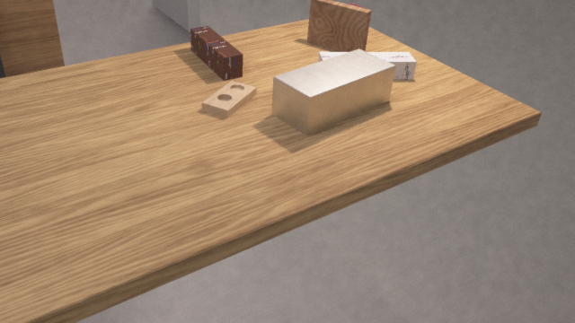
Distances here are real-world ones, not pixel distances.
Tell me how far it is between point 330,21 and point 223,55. Roughly 26.4cm.
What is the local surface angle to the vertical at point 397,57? Roughly 88 degrees.
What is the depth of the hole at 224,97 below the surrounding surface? Roughly 0.9cm.
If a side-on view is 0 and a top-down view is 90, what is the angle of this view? Roughly 34 degrees.
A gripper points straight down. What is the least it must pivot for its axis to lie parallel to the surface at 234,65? Roughly 0 degrees.
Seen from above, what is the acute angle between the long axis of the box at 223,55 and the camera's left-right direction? Roughly 59 degrees.
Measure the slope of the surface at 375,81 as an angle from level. Roughly 90 degrees.
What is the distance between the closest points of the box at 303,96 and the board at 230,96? Roughly 5.4cm.
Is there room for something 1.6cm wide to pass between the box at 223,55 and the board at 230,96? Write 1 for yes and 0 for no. 1
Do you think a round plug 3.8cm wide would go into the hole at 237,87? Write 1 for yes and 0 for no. 0
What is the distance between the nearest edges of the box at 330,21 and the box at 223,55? Roughly 20.3cm.
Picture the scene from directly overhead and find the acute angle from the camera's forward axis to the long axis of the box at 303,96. Roughly 46 degrees.
